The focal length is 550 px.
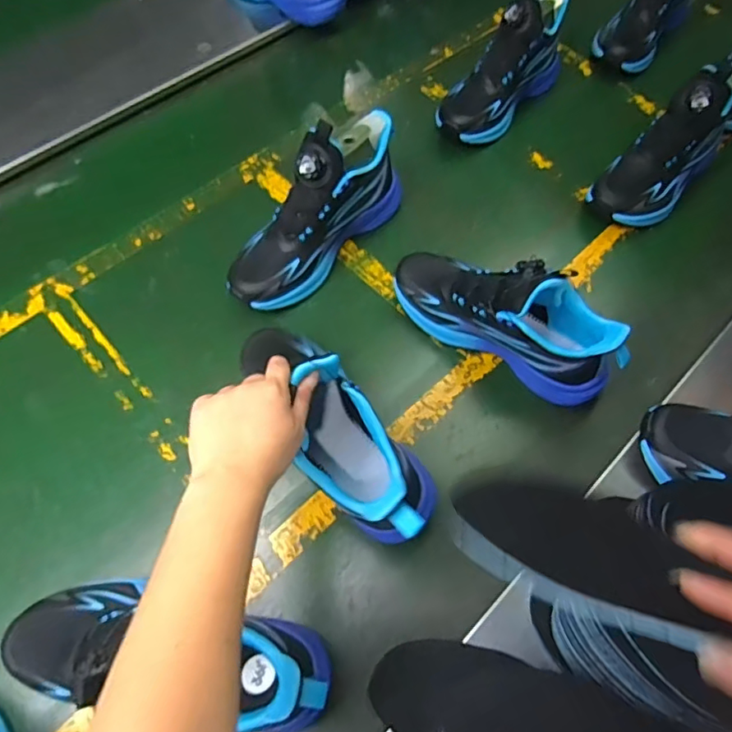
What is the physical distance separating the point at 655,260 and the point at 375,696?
613 mm

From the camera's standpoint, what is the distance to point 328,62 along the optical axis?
91.9cm

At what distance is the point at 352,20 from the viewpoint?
3.074 ft

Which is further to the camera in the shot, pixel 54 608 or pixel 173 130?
pixel 173 130

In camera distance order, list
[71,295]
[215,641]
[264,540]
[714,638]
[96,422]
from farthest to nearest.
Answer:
[71,295], [96,422], [264,540], [215,641], [714,638]

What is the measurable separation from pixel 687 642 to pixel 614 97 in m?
0.886

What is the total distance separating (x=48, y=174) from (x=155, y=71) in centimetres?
24.2

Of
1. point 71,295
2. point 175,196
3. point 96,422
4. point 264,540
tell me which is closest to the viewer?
point 264,540

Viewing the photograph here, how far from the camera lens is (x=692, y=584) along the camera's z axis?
0.252 m

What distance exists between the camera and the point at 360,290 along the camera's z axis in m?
0.677

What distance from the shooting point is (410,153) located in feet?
2.555

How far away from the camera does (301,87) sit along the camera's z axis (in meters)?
0.897

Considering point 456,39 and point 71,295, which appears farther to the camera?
point 456,39

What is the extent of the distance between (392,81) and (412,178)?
0.222m

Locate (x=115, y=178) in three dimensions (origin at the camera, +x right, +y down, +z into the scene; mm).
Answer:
(-340, -259, 791)

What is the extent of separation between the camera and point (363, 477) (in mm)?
517

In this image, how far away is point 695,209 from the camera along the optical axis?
2.470 ft

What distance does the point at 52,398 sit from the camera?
629 millimetres

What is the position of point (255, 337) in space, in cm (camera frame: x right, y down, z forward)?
(-11.4, -3.1, 59.5)

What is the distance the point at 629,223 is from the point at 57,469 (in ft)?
2.369

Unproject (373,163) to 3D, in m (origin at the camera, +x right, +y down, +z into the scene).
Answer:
(0.011, -0.244, 0.654)

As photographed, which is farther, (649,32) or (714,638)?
(649,32)

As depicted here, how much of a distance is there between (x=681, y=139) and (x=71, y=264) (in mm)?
778
